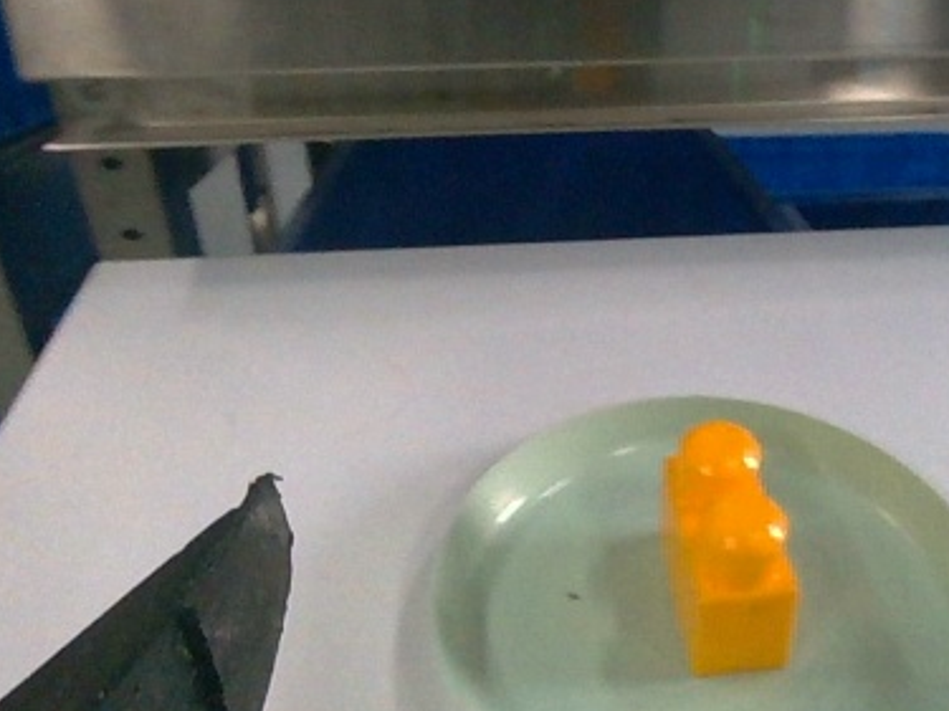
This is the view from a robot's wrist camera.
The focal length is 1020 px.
Sighting down the gripper, is the yellow block within 2 inches of that line? Yes or no?
No.
State whether the green plate appears left or right of the gripper.
Left.
How far forward of the tool tip is the yellow block, along the tool axis, in inches? No need to be exact.
6 inches.
Tell me the distance between the camera and the green plate. Give it in inches. No need to be exact.
12 inches.
